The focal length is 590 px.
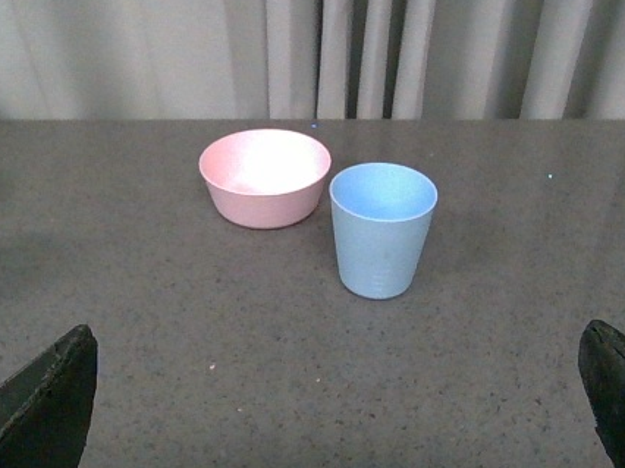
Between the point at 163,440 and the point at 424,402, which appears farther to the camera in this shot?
the point at 424,402

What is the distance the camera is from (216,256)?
493 mm

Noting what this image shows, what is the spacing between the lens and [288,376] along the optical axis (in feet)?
1.277

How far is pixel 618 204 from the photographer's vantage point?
0.566 m

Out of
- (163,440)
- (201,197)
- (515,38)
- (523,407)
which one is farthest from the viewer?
(515,38)

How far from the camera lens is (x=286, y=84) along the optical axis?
680mm

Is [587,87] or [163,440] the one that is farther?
[587,87]

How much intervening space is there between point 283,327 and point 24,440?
0.353 meters

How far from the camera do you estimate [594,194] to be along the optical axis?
58.4 centimetres

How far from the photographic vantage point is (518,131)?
2.299ft

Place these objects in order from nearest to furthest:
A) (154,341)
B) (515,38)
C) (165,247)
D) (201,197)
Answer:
1. (154,341)
2. (165,247)
3. (201,197)
4. (515,38)

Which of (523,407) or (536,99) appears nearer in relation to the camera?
(523,407)

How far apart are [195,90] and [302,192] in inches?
10.83

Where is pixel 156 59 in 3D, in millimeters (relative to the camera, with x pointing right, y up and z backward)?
(-184, 206, -672)

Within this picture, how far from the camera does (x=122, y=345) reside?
16.06 inches

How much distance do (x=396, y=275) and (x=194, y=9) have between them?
0.394 metres

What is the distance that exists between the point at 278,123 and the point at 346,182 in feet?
0.941

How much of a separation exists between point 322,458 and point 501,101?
54.6 cm

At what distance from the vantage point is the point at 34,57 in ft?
2.164

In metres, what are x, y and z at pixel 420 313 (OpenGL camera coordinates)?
(0.079, -0.058, -0.440)

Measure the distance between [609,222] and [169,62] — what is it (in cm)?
49.7

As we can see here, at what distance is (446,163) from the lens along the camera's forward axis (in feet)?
2.077

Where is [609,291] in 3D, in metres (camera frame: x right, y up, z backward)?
(0.231, -0.044, -0.464)
